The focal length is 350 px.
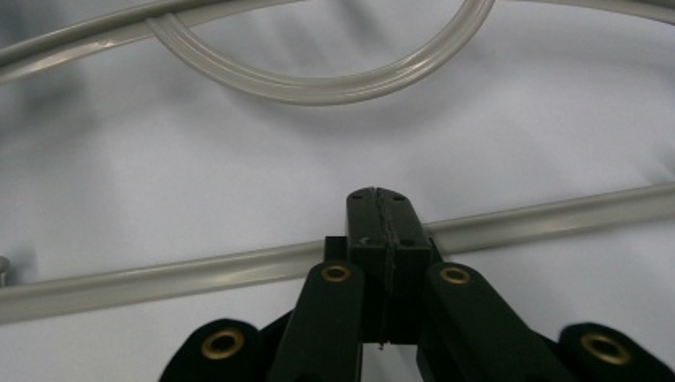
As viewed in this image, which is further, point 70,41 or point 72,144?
point 72,144

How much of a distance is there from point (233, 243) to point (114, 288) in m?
0.042

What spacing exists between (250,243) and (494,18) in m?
0.157

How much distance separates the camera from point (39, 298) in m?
0.117

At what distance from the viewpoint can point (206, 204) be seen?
132 millimetres

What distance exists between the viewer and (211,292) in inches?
4.55

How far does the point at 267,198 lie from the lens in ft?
0.432

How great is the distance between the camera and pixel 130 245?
12.6 centimetres

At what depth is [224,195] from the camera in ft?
0.437

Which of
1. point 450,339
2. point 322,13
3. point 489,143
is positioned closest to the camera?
point 450,339

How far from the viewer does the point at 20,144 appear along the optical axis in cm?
15.0

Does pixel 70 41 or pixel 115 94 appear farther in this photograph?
pixel 115 94

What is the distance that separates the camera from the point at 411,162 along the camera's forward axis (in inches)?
5.38

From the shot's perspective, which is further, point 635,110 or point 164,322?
point 635,110

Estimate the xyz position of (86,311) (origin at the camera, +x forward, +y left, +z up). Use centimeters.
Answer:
(11.5, 8.3, -4.0)

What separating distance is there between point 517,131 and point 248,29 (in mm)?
134

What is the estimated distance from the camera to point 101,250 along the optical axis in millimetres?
126

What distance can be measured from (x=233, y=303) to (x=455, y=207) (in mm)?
83

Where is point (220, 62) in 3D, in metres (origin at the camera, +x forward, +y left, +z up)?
(0.104, 0.035, 0.038)

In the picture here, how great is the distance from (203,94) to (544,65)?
0.154 m

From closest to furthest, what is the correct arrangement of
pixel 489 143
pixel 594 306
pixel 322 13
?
pixel 594 306 → pixel 489 143 → pixel 322 13

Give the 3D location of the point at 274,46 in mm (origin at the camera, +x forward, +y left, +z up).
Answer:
(168, 30, 69)

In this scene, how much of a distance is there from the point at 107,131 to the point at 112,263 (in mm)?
61
